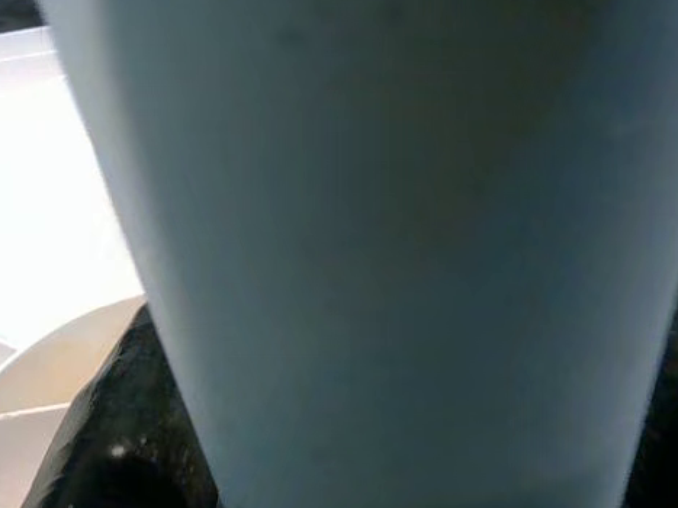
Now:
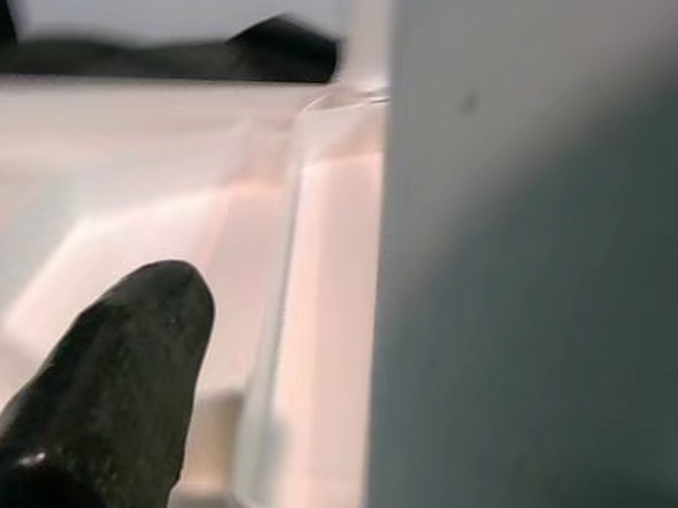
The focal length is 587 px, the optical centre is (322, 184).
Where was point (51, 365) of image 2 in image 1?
on the gripper
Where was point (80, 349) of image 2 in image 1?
on the gripper
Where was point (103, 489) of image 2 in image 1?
on the gripper
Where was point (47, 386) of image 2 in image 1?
on the gripper
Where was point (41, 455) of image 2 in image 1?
on the gripper
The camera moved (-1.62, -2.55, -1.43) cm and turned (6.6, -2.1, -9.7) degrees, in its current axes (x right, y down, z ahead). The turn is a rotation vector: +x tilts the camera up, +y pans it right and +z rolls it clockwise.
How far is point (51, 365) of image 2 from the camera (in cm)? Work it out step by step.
In image 1: it moves with the camera, so can't triangulate
Estimated depth ~ 7.1 cm
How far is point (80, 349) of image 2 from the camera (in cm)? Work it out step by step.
In image 1: it moves with the camera, so can't triangulate
Estimated depth ~ 7.0 cm
